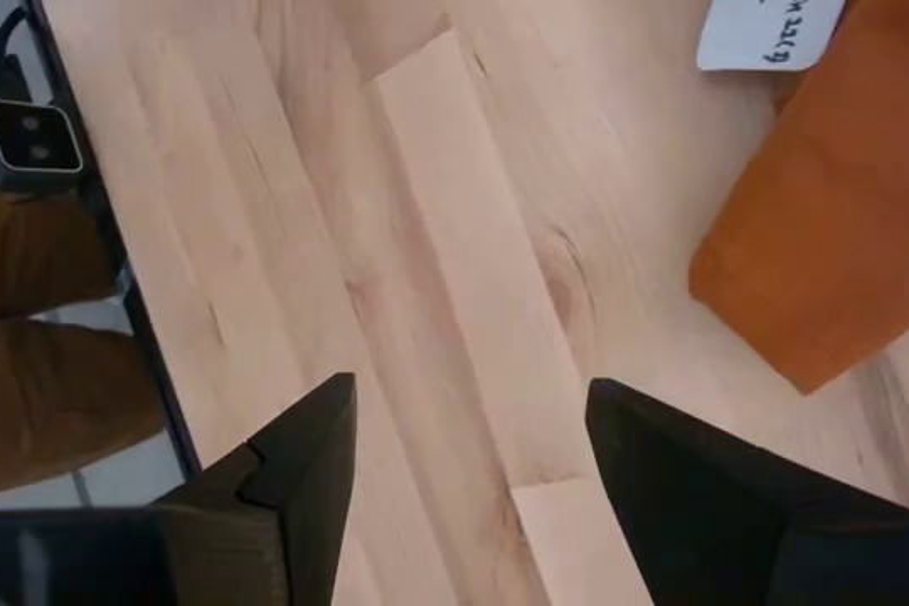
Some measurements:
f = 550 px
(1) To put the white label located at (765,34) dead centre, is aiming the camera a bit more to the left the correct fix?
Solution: No
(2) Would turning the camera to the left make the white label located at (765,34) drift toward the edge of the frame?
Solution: Yes
